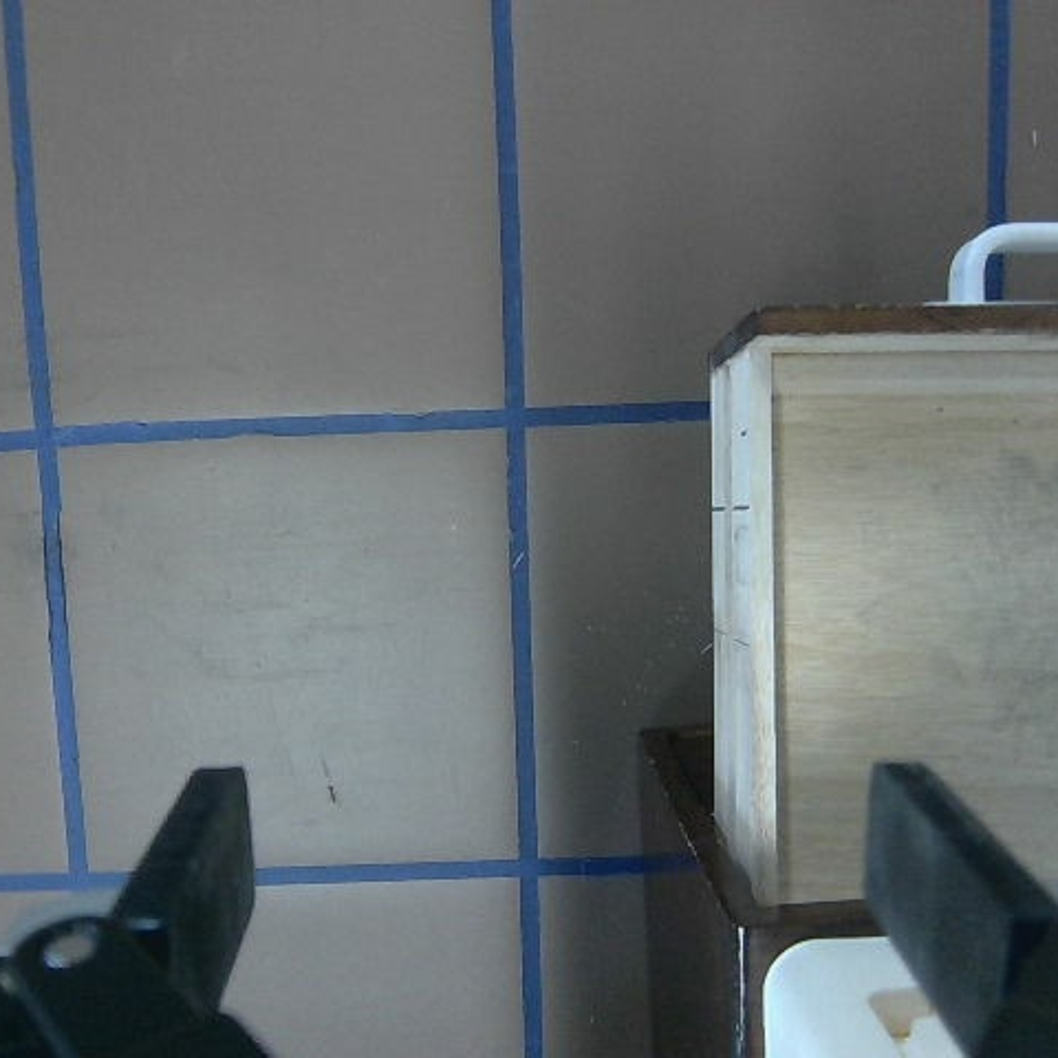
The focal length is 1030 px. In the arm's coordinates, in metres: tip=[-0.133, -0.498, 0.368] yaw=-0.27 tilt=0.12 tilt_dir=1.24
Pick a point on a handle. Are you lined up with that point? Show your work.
Handle: at (1037, 236)
Going straight down, the gripper lands at: (520, 538)
Offset right in the image ≈ 0.184 m
Offset up in the image ≈ 0.122 m
Image right, in the arm's axes = (cos(yaw), sin(yaw)) = (cos(-0.27), sin(-0.27)) = (0.964, -0.267)
Image up, in the arm's axes = (-sin(yaw), cos(yaw)) = (0.267, 0.964)
Move = offset right × image right + offset up × image up = 0.184 × (0.964, -0.267) + 0.122 × (0.267, 0.964) = (0.210, 0.068) m
New position = tip + move = (-0.133, -0.498) + (0.210, 0.068) = (0.077, -0.430) m
Length of the move = √(0.210² + 0.068²) = 0.221 m
Lined up (within 0.02 m)? 0.221 ≥ 0.02, so no
